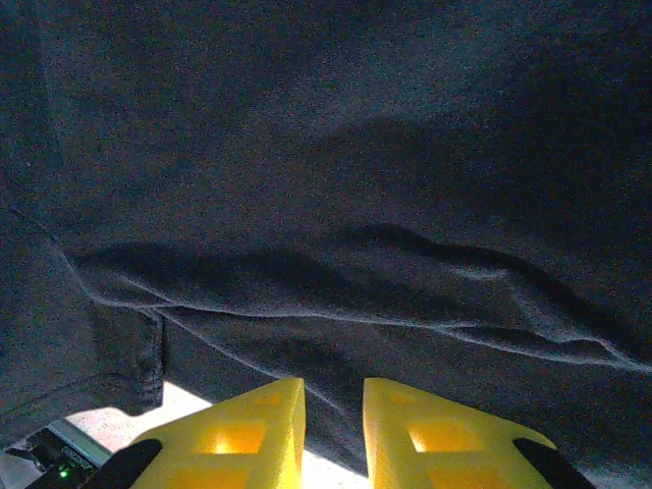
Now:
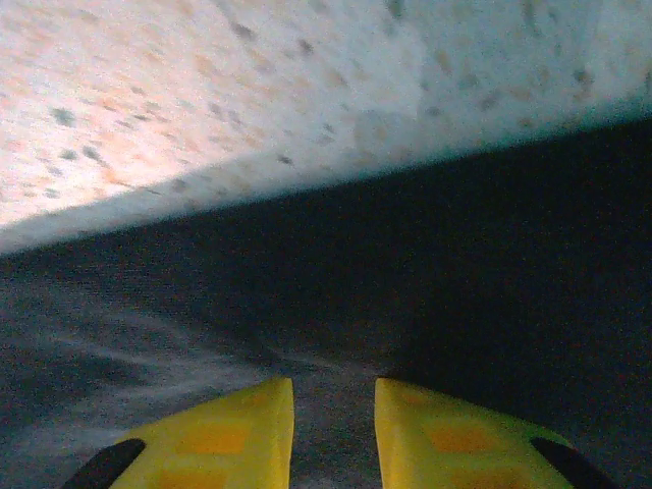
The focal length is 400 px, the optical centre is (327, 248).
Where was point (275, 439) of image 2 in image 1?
on the gripper
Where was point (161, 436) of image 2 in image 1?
on the gripper
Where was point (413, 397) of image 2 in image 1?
on the gripper
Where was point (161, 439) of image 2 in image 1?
on the gripper
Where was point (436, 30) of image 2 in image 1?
out of view
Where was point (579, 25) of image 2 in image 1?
out of view
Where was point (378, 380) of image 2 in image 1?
on the gripper
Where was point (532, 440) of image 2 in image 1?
on the gripper
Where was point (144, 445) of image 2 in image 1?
on the gripper
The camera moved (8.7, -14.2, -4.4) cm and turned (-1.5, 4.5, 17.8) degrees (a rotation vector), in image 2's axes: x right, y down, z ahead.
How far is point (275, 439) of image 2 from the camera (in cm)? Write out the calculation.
In image 1: it moves with the camera, so can't triangulate
Depth ~ 6.8 cm
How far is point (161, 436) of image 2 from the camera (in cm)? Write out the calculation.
In image 1: it moves with the camera, so can't triangulate
Depth ~ 6.4 cm
